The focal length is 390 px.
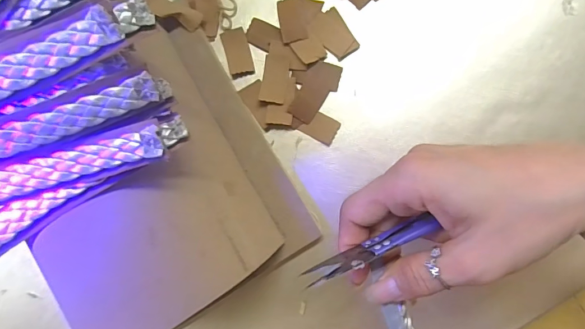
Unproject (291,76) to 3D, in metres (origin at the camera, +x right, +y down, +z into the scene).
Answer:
(0.000, -0.066, 0.292)

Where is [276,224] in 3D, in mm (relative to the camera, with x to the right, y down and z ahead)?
(-11, 43, 284)

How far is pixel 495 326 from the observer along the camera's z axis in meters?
0.268

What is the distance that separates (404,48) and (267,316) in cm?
22.4

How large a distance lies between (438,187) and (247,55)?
191mm

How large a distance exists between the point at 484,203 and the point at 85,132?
7.12 inches

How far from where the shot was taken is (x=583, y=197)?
148 millimetres

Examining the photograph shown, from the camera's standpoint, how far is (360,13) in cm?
29.0

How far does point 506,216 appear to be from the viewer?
15.8 cm

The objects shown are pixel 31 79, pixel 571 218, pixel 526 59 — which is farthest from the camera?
pixel 526 59

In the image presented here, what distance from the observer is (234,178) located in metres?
0.267

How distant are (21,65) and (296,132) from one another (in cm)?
17.0

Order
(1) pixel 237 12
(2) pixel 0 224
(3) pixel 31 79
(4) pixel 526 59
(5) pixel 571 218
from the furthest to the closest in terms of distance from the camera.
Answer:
1. (1) pixel 237 12
2. (4) pixel 526 59
3. (2) pixel 0 224
4. (3) pixel 31 79
5. (5) pixel 571 218

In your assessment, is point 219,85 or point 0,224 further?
point 219,85

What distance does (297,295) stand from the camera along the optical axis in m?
0.288

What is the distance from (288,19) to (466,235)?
20.5 centimetres

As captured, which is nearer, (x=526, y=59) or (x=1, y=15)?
(x=1, y=15)

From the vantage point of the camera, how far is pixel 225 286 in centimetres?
21.6

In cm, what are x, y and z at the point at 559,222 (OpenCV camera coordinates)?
(11.0, 2.4, 15.1)

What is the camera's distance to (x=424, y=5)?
0.283 metres

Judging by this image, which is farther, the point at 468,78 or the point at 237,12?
the point at 237,12

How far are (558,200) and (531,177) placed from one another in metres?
0.013

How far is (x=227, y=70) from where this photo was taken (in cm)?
30.2
